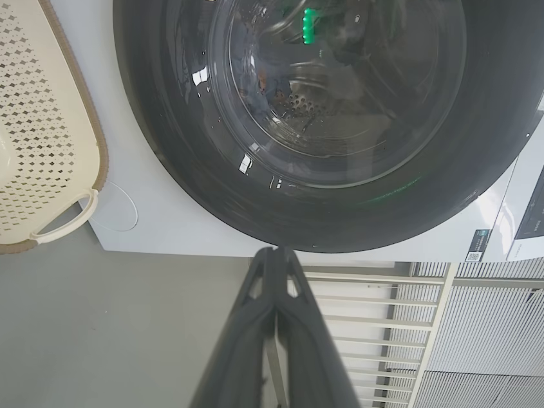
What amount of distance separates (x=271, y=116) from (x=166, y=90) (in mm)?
133

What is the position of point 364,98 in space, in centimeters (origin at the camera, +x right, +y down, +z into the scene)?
(11.7, -13.3, 38.7)

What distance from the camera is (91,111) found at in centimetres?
41.6

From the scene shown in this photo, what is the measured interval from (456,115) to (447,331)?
126.5 centimetres

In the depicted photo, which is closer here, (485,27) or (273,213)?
(485,27)

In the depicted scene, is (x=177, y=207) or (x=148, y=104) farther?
(x=177, y=207)

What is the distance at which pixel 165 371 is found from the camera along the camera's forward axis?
0.823m

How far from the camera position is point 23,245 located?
12.46 inches

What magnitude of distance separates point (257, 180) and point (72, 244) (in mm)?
352

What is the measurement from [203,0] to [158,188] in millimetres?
262

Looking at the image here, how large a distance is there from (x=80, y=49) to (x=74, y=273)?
0.361m

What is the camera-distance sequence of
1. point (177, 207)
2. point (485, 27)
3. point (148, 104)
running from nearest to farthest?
point (485, 27)
point (148, 104)
point (177, 207)

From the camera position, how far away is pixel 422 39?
33.2 cm

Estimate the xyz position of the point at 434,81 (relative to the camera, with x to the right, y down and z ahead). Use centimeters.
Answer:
(18.4, -13.9, 34.4)

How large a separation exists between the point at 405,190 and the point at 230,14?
0.972 feet

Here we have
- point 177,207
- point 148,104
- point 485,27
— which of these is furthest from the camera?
point 177,207

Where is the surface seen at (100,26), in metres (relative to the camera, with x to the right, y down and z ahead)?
(-0.198, -0.207, 0.360)

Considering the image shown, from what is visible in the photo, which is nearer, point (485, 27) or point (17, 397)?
point (485, 27)

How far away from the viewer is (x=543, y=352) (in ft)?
4.090

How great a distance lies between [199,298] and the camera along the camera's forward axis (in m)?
1.047

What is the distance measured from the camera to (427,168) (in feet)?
1.231

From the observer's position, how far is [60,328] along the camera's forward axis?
51.1 centimetres

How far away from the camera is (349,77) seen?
382 mm
